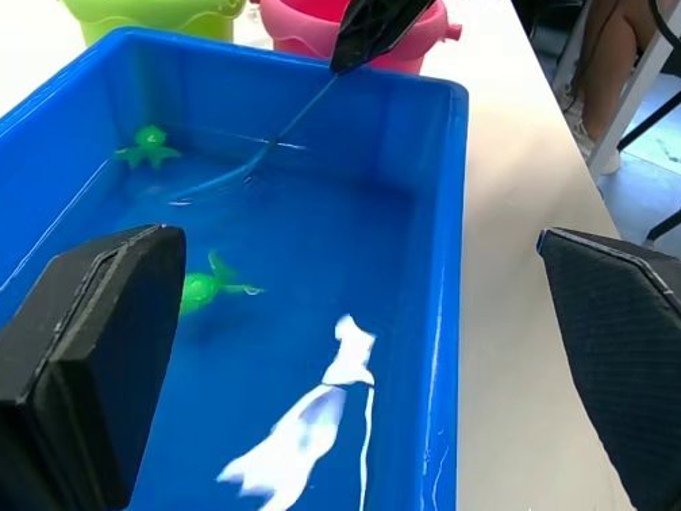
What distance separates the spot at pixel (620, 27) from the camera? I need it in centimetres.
I'd estimate 123.6 cm.
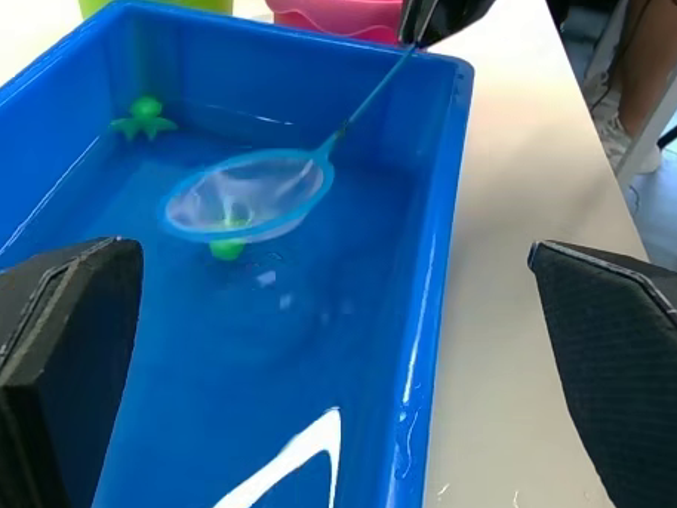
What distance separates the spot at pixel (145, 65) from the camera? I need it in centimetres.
I'd estimate 31.3 cm.
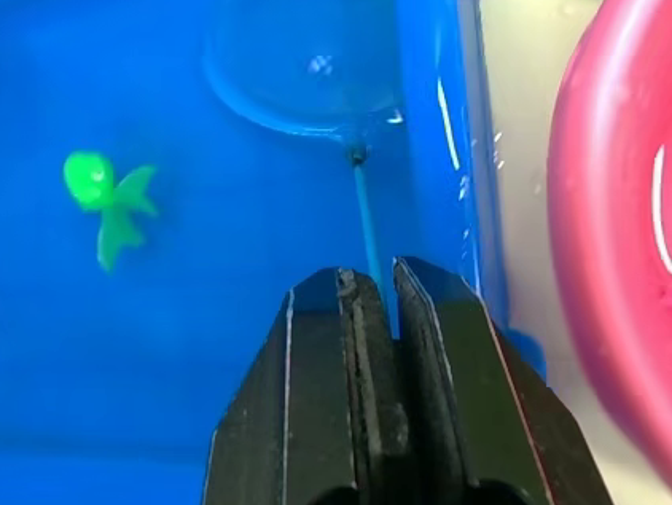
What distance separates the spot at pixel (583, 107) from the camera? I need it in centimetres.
I'd estimate 7.9 cm.
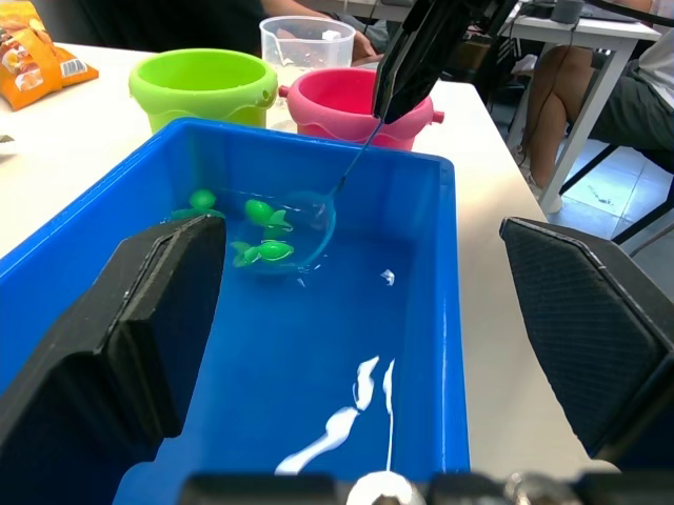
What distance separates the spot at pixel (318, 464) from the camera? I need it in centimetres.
I'd estimate 17.3 cm.
